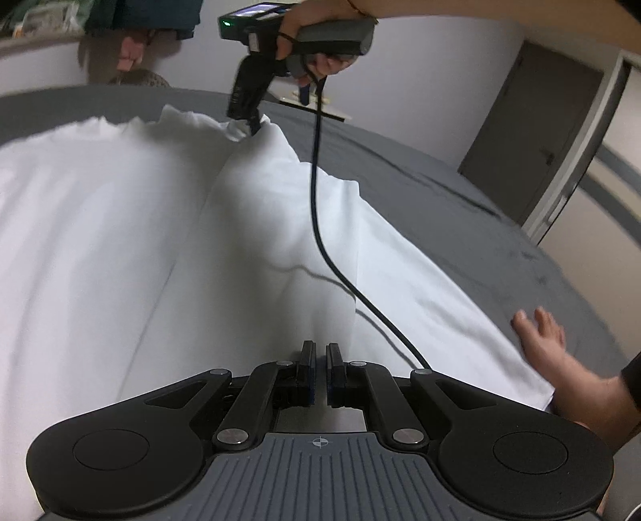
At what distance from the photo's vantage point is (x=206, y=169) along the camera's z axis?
25.4cm

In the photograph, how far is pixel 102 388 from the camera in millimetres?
90

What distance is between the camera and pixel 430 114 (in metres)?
2.072

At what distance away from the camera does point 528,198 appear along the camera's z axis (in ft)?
6.904

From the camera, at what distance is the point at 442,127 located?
2201 millimetres

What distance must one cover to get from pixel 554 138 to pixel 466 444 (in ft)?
9.580

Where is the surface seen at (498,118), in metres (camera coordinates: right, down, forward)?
(1.709, -1.543, 2.183)

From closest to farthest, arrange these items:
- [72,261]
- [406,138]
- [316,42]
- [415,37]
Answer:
1. [72,261]
2. [316,42]
3. [415,37]
4. [406,138]

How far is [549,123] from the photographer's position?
5.798 ft

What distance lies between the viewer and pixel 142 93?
403mm

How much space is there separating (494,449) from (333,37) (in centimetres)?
32.9

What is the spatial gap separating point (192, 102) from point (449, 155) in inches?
103.51

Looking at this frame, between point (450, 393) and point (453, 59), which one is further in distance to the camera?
point (453, 59)

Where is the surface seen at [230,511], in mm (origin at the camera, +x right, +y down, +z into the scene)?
(-16, 40, 38)

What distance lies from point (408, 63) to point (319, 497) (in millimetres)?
2394

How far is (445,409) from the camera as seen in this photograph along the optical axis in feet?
0.223

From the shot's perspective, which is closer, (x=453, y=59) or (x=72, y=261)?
(x=72, y=261)
